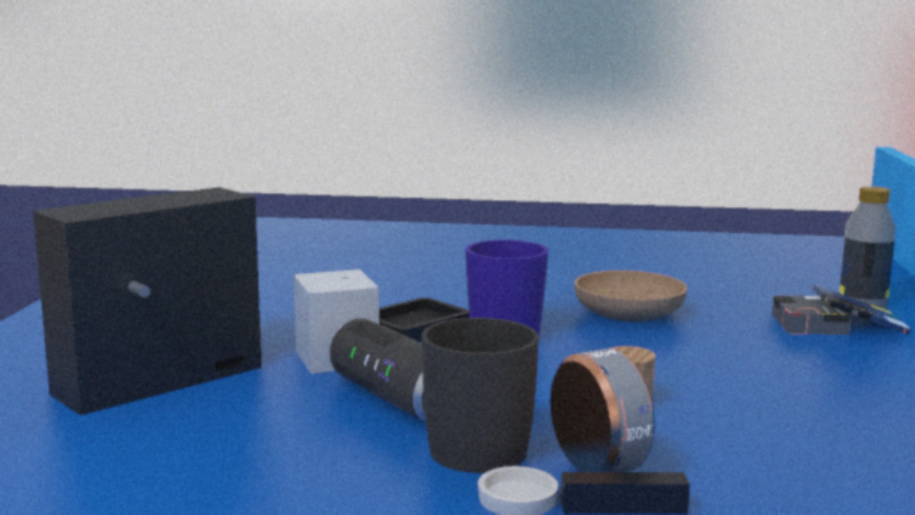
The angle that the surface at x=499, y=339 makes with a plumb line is 1 degree.
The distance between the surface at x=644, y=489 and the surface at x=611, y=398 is 6.1 cm.
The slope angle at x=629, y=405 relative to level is 63 degrees.
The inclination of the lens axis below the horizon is 14 degrees.
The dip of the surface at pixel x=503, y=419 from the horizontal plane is 86 degrees.
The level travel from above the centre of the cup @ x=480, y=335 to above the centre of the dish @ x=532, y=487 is 7.7 cm.
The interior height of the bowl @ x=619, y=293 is 2.8 cm.
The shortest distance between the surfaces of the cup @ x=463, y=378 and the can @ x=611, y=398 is 1.0 cm.
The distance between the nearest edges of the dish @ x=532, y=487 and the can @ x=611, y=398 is 2.9 cm.
